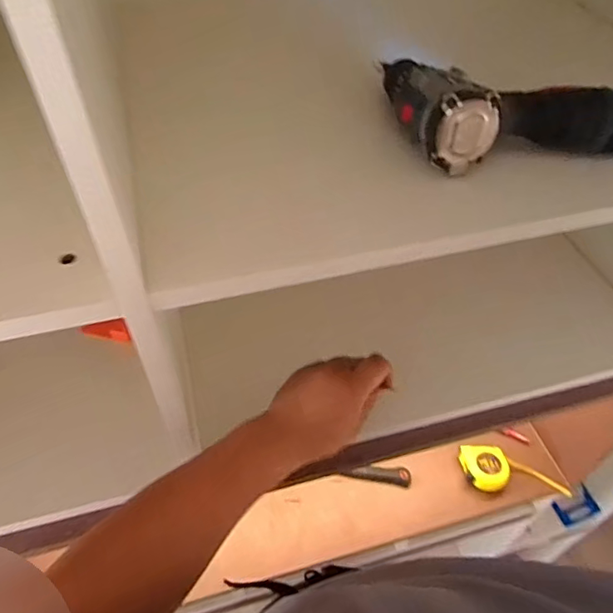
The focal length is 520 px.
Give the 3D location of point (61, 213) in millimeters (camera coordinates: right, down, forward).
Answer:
(-324, -123, 678)

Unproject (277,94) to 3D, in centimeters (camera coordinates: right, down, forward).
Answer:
(-4.1, -30.2, 73.3)

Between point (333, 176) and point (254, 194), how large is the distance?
121 mm

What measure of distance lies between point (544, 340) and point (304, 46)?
20.39 inches

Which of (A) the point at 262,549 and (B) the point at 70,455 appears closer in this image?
(B) the point at 70,455

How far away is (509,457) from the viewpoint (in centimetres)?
98.5

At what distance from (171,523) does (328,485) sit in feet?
1.824

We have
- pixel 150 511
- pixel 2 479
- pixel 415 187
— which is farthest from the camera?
pixel 415 187

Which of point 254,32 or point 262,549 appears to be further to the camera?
point 262,549

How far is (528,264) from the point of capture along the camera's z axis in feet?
2.309

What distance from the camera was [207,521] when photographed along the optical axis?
43.0cm

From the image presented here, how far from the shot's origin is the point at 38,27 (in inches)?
8.55

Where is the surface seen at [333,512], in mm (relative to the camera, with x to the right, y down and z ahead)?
(48, 358, 898)

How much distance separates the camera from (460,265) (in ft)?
2.397

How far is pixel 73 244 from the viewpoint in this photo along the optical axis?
69.1cm

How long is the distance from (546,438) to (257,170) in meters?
0.705

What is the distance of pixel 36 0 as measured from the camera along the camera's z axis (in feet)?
0.689

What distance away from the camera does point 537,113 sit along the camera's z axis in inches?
16.65

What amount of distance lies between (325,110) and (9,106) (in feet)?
1.319

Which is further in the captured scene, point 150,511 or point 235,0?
point 235,0

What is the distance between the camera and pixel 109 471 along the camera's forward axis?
67.4cm

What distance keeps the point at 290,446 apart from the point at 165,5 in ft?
1.938

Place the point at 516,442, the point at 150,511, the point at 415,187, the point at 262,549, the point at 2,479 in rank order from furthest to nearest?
the point at 516,442 > the point at 262,549 > the point at 415,187 > the point at 2,479 > the point at 150,511
